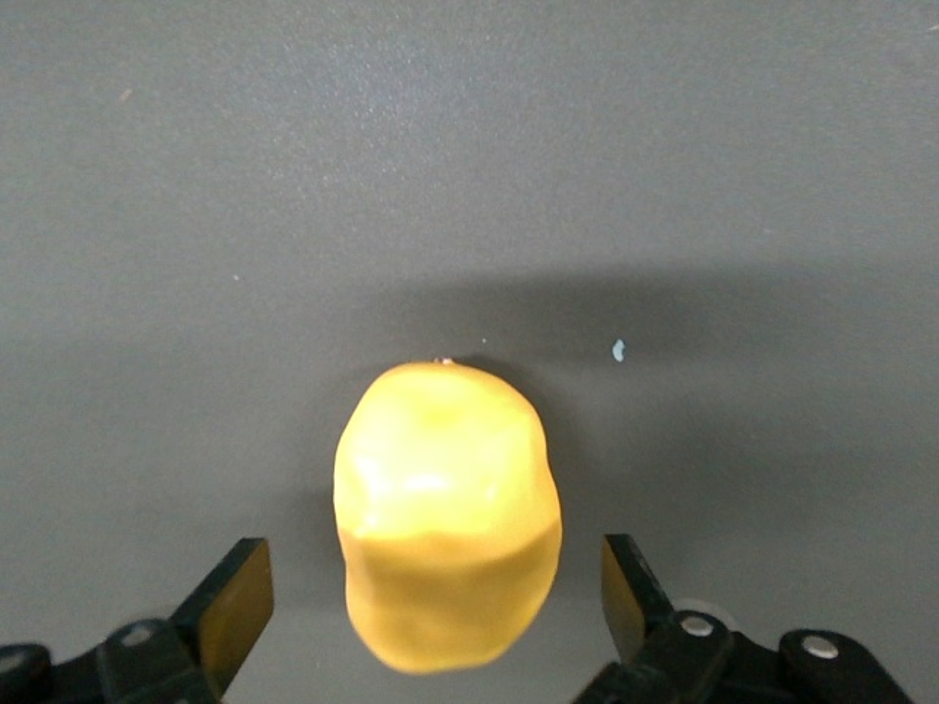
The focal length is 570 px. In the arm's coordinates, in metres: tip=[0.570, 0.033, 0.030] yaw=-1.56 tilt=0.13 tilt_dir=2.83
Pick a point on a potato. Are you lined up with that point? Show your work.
Potato: at (448, 514)
Going straight down, the gripper lands at: (438, 573)
Gap right in the image ≈ 0.005 m
Gap up in the image ≈ 0.027 m
Image right, in the arm's axes = (cos(yaw), sin(yaw)) = (cos(-1.56), sin(-1.56)) = (0.011, -1.000)
Image up, in the arm's axes = (-sin(yaw), cos(yaw)) = (1.000, 0.011)
Move = gap right × image right + gap up × image up = 0.005 × (0.011, -1.000) + 0.027 × (1.000, 0.011) = (0.027, -0.005) m
Target = tip + move = (0.570, 0.033) + (0.027, -0.005) = (0.597, 0.028) m
Length of the move = √(0.027² + (-0.005)²) = 0.027 m
Lined up (within 0.02 m)? 0.027 ≥ 0.02, so no
